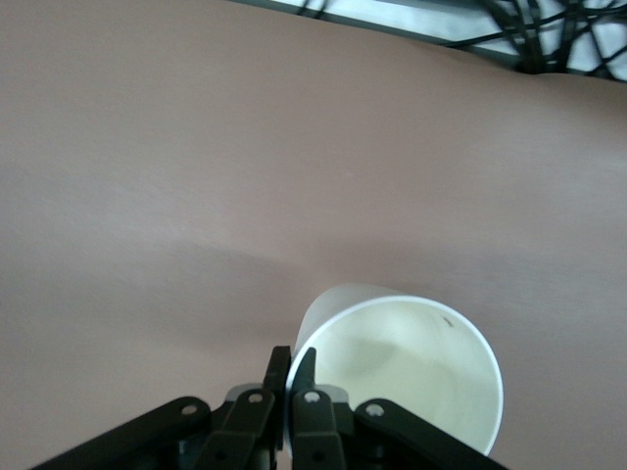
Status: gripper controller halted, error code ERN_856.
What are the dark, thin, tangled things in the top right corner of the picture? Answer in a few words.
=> Black cables or cords
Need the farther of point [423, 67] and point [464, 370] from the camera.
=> Point [423, 67] is further.
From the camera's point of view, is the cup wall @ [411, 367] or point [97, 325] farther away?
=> Looks like point [97, 325].
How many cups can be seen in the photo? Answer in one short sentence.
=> There is one cup in the photo.
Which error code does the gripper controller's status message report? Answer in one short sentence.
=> The reported error code is ERN_856.
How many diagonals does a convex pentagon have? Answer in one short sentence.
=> A convex pentagon has five diagonals.
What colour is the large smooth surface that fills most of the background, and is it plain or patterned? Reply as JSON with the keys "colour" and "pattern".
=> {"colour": "pinkish beige", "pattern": "plain"}
